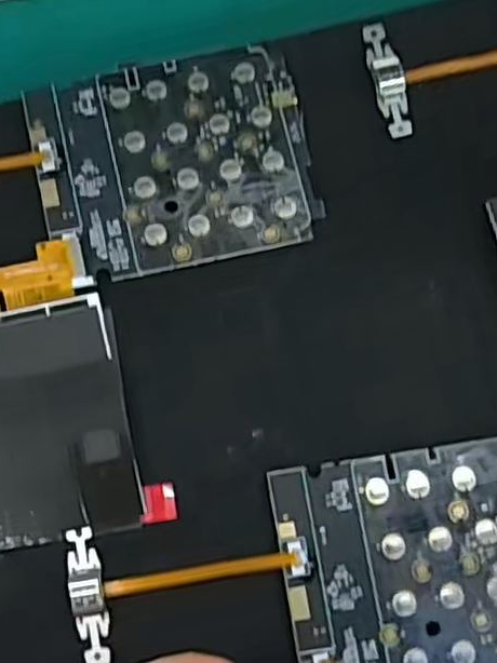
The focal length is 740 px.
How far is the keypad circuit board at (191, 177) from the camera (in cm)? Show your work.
Edges: (39, 191), (305, 137)
Real size: about 7.8 cm
Size in the image = sqrt((305 - 39)^2 + (191 - 137)^2) = 271 px
Distance = focal length * real size / size in the image = 740 * 7.8 / 271 = 21.3 cm
